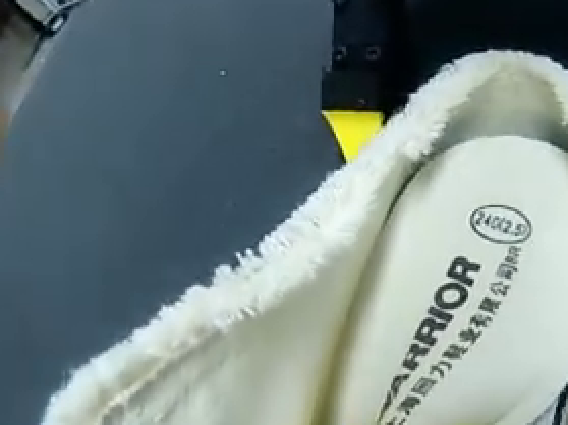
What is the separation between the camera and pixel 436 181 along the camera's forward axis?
10.6 cm

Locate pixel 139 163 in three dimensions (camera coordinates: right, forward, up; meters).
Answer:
(-0.076, 0.215, 0.027)

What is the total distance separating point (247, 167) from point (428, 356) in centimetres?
11.5

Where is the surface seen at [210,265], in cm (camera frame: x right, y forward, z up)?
(-2.9, 16.9, -2.0)

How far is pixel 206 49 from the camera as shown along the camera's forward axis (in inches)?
9.10

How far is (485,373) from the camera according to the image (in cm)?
8.0

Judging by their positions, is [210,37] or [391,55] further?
[210,37]

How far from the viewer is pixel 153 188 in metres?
0.203

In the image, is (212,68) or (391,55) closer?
(391,55)

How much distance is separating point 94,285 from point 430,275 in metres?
0.166

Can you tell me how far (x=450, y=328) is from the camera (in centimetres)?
9.0

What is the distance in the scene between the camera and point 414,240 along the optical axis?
10.2cm

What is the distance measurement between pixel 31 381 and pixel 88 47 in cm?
25.6

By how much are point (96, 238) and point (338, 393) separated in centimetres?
16.2

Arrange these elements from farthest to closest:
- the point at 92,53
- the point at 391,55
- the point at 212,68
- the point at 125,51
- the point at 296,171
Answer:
1. the point at 92,53
2. the point at 125,51
3. the point at 212,68
4. the point at 296,171
5. the point at 391,55

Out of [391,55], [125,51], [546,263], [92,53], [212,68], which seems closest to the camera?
[546,263]

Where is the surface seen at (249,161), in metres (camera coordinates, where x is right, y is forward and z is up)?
(-0.015, 0.181, 0.021)

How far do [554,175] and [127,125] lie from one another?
0.716 feet

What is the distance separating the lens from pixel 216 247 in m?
0.171

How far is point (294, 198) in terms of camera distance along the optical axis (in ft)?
0.537

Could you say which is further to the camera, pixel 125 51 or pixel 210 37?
pixel 125 51

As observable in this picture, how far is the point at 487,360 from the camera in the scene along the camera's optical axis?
8.2cm

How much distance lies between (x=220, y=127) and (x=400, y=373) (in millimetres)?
143
